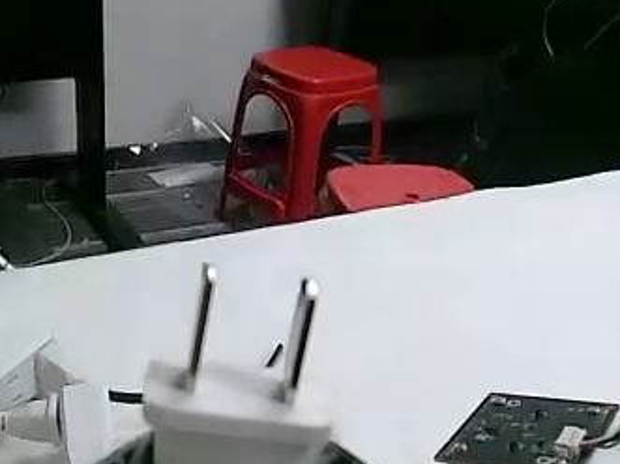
Prompt: Which has more distance from the camera: the white two-prong plug at (223, 406) or the spot at pixel (281, 317)?
Response: The spot at pixel (281, 317).

Prompt: Range to the spot at pixel (512, 85)? [m]
Response: Roughly 2.22 m.

Prompt: What's the depth of the spot at pixel (450, 139) in this frame? [m]
Response: Roughly 2.71 m.

Prompt: What's the distance to the spot at pixel (478, 60) from the camera position? [m]
Response: Roughly 2.65 m.

Prompt: From this vantage point, how far off is the spot at pixel (534, 130)? [m]
Response: Roughly 2.15 m.

Prompt: Taking depth into account, what's the distance between the white two-prong plug at (223, 406) and the spot at pixel (478, 60)? [m]
Response: Roughly 2.65 m.

